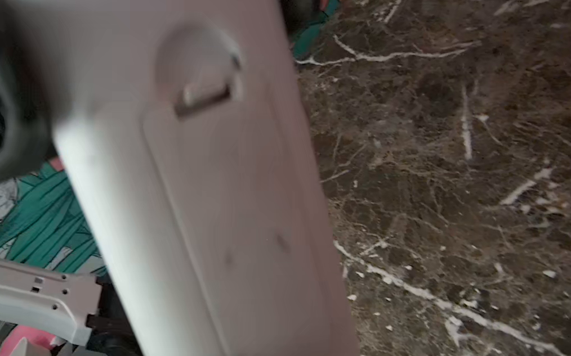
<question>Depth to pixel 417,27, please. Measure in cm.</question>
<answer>~53.3 cm.</answer>
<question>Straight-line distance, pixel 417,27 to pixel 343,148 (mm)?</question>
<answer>~165 mm.</answer>
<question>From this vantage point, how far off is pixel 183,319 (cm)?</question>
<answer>~6.6 cm.</answer>
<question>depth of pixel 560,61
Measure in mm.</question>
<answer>~395 mm.</answer>
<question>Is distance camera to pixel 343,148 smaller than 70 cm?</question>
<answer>Yep.</answer>
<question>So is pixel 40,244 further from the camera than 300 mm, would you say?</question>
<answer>Yep.</answer>
